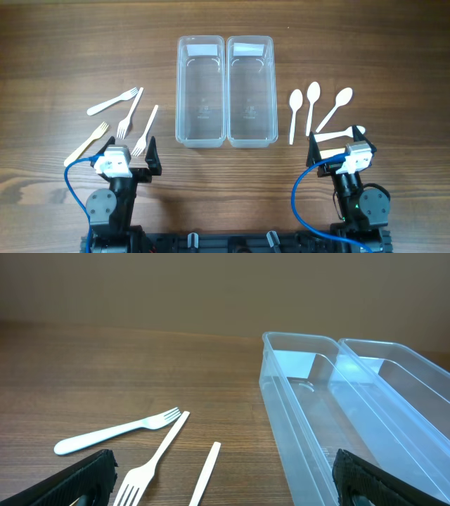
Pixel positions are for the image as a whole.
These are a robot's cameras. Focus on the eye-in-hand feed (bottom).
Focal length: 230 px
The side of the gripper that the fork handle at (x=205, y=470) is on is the left.
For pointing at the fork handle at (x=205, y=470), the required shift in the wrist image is down.
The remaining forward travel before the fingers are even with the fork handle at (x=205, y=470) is 5 in.
